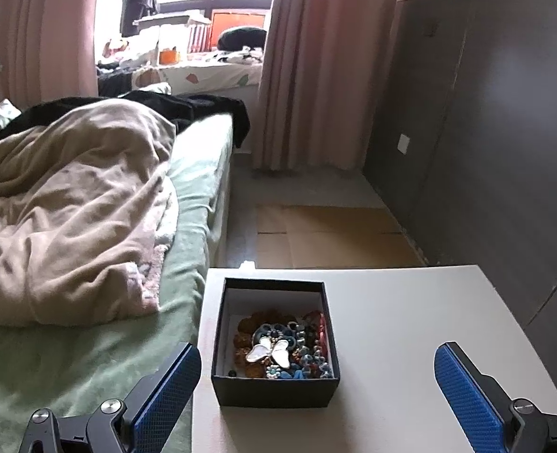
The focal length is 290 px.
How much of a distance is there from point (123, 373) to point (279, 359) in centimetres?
16.7

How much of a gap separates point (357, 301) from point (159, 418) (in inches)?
12.16

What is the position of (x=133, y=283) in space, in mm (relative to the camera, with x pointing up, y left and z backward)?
(-61, 172, -307)

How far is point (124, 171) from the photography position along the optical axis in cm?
48.5

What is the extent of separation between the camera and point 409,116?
47.82 inches

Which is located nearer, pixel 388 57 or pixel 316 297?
pixel 316 297

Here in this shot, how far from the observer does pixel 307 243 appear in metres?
1.166

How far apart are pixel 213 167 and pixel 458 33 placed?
3.422ft

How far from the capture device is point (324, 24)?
123.3 cm

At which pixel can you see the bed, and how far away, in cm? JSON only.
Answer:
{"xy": [77, 358], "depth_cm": 24.2}

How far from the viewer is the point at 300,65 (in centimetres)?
132.5

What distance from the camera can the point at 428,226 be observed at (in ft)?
3.536

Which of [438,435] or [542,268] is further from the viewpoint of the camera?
[542,268]

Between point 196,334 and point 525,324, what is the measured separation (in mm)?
803

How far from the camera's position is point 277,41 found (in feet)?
4.084

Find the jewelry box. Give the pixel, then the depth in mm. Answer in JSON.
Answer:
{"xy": [275, 389], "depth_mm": 203}

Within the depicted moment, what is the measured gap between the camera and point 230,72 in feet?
4.735

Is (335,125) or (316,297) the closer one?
(316,297)

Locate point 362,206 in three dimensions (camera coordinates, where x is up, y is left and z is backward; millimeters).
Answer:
(108, -429, -1454)
